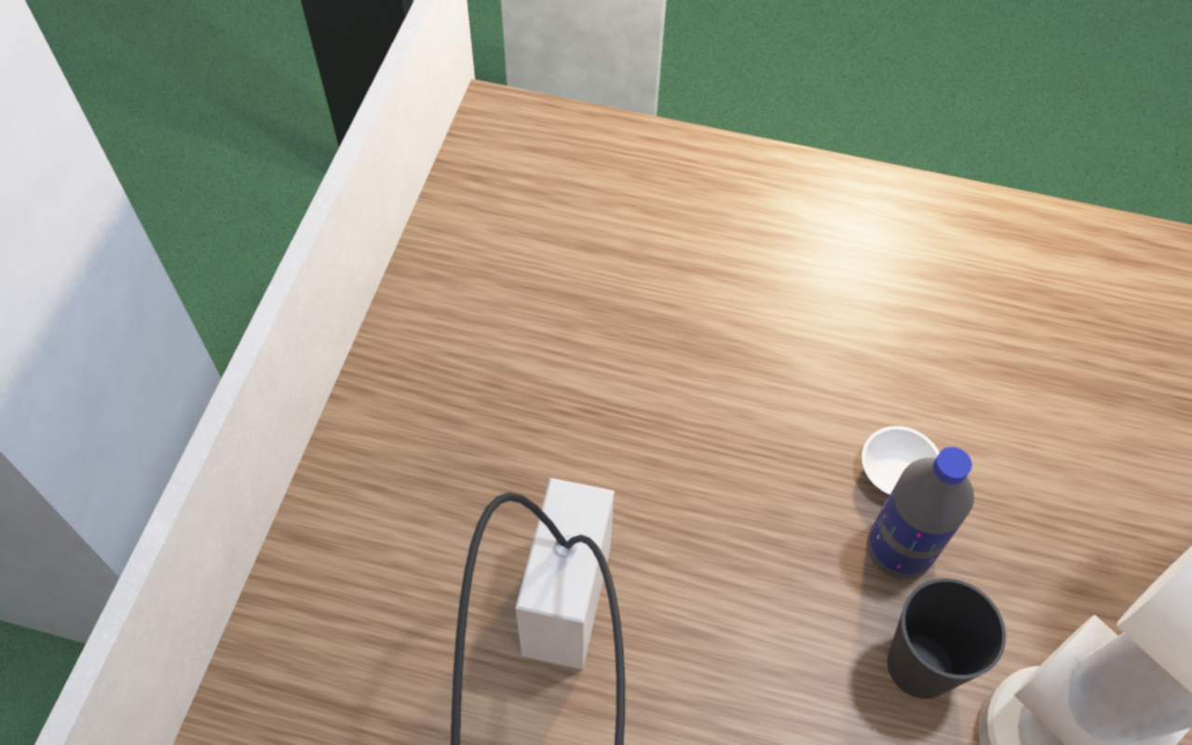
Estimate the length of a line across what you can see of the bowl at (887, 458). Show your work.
True size: about 7.0 cm
Edges: (868, 474), (920, 433)
Apparent size = sqrt((920 - 868)^2 + (474 - 433)^2) = 66 px
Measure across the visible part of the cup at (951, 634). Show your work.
True size: about 10.8 cm
Edges: (930, 697), (968, 584)
Apparent size = sqrt((968 - 930)^2 + (697 - 584)^2) = 119 px
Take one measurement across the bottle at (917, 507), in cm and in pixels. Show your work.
True size: about 6.5 cm
Edges: (891, 492), (956, 531)
Apparent size = sqrt((956 - 891)^2 + (531 - 492)^2) = 76 px
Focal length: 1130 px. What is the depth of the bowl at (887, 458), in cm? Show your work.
Depth = focal length * true size / apparent size = 1130 * 7.0 / 66 = 119.8 cm
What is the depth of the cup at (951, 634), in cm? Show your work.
Depth = focal length * true size / apparent size = 1130 * 10.8 / 119 = 102.6 cm
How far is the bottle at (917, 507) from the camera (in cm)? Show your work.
Depth = focal length * true size / apparent size = 1130 * 6.5 / 76 = 96.6 cm
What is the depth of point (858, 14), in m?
2.73
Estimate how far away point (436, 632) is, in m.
1.08
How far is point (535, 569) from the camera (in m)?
0.97
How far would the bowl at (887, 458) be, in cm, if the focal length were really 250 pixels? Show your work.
Depth = focal length * true size / apparent size = 250 * 7.0 / 66 = 26.5 cm
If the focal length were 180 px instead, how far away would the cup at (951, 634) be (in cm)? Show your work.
Depth = focal length * true size / apparent size = 180 * 10.8 / 119 = 16.3 cm
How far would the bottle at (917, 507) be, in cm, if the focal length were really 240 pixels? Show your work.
Depth = focal length * true size / apparent size = 240 * 6.5 / 76 = 20.5 cm
